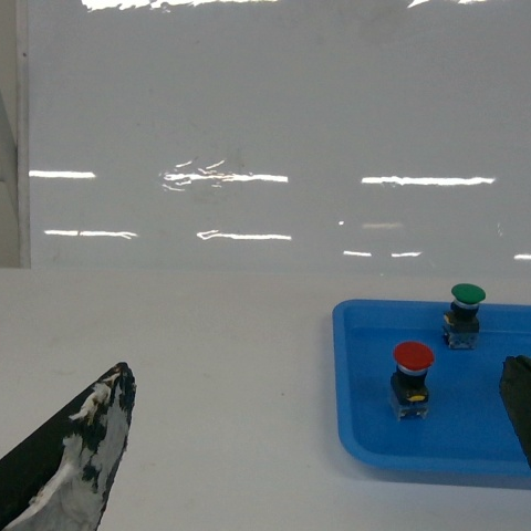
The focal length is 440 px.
The round red-capped push button at pixel (414, 356) — how wide is it in reality? roughly 3.6 cm
What's the distance from my viewpoint to the round red-capped push button at pixel (414, 356)? roughly 42.5 cm
depth of the green-capped button at pixel (468, 293) roughly 52.2 cm
In three-dimensional space, how far apart are the round red-capped push button at pixel (414, 356) and the green-capped button at pixel (468, 293)? roughly 14.6 cm
